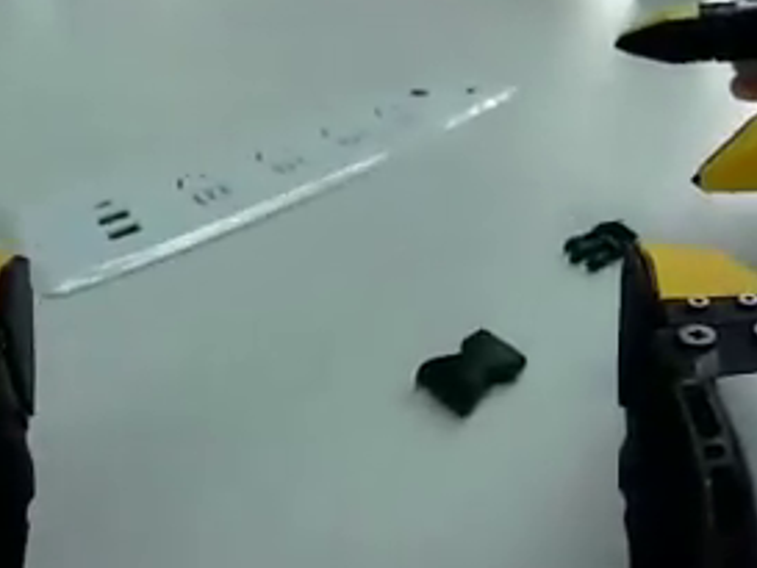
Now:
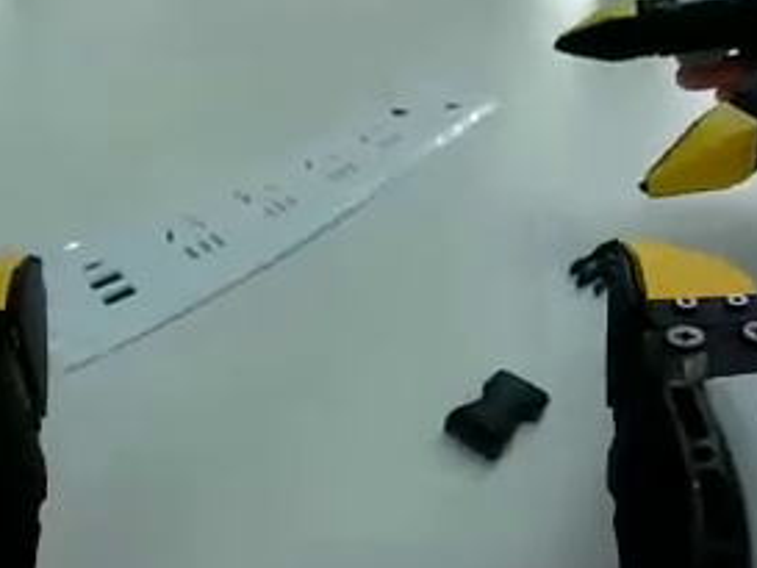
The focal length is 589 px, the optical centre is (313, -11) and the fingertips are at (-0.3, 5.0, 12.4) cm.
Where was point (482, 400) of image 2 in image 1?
[458, 356]
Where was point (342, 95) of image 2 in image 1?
[363, 77]
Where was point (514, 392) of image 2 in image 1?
[492, 351]
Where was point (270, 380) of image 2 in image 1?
[257, 320]
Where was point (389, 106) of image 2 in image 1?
[409, 87]
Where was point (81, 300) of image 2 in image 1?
[87, 236]
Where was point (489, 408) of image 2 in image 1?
[465, 365]
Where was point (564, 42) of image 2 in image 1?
[623, 41]
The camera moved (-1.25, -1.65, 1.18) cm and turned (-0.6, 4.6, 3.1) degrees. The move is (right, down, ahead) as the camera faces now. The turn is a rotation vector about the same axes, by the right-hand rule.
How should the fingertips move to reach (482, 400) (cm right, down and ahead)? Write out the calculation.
In image 1: (458, 356)
Lens distortion: too large to triangulate
Depth by eye ≈ 13.4 cm
Right of the camera ≈ 4.9 cm
Down from the camera ≈ 11.8 cm
From the fingertips = (right, down, depth) - fingertips = (4.9, 11.8, 13.4) - (-0.3, 5.0, 12.4) = (5.2, 6.8, 1.0) cm
Between the fingers? no
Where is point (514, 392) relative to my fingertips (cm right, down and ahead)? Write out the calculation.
In image 1: (492, 351)
Lens distortion: too large to triangulate
Depth by eye ≈ 13.5 cm
Right of the camera ≈ 5.9 cm
Down from the camera ≈ 11.8 cm
From the fingertips = (right, down, depth) - fingertips = (5.9, 11.8, 13.5) - (-0.3, 5.0, 12.4) = (6.2, 6.8, 1.1) cm
Between the fingers? no
